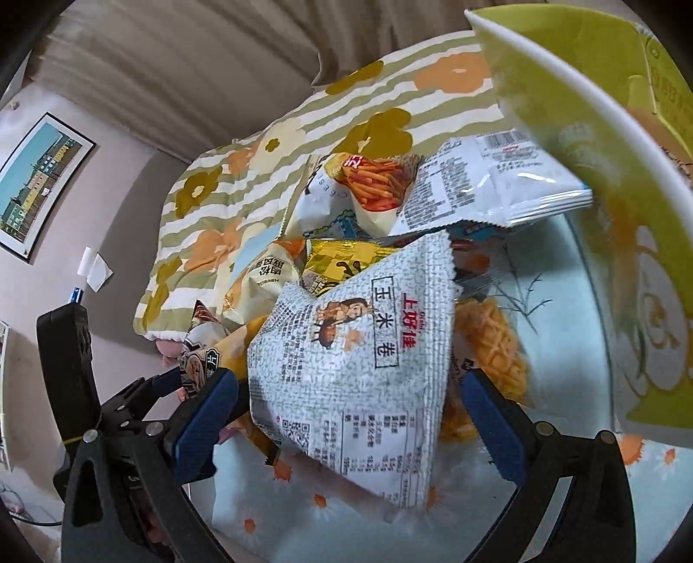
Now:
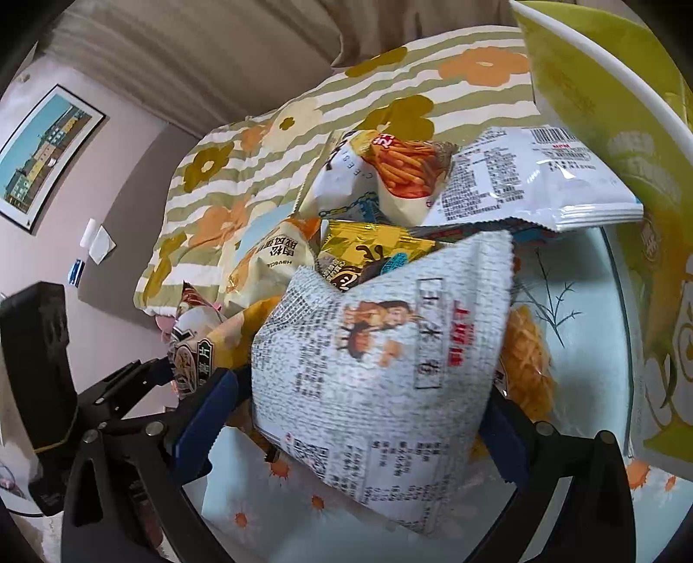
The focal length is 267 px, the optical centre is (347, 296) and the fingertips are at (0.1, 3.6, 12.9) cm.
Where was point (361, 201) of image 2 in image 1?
[339, 219]
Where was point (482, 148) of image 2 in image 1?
[439, 160]
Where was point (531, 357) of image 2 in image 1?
[500, 344]
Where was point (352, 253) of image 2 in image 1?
[333, 269]
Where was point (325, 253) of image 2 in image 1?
[309, 271]
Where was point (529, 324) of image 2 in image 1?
[496, 314]
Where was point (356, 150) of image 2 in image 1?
[329, 174]
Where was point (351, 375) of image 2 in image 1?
[323, 360]
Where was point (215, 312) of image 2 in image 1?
[221, 327]
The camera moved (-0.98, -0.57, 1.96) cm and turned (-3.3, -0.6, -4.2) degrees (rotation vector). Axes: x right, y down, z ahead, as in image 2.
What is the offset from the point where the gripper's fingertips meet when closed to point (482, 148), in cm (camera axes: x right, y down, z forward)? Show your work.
In image 1: (439, 160)
Lens distortion: too large to triangulate
Estimated depth ≈ 11.4 cm
Right of the camera ≈ 7.3 cm
Down from the camera ≈ -8.0 cm
From the fingertips = (right, down, depth) − fingertips = (7.3, -8.0, 11.4) − (0.1, 3.6, 12.9) = (7.2, -11.6, -1.5) cm
Between the fingers? no
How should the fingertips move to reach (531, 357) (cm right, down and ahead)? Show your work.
In image 1: (500, 344)
Lens distortion: too large to triangulate
Estimated depth ≈ 10.9 cm
Right of the camera ≈ 9.3 cm
Down from the camera ≈ 3.1 cm
From the fingertips = (right, down, depth) − fingertips = (9.3, 3.1, 10.9) − (0.1, 3.6, 12.9) = (9.2, -0.5, -2.0) cm
Between the fingers? no
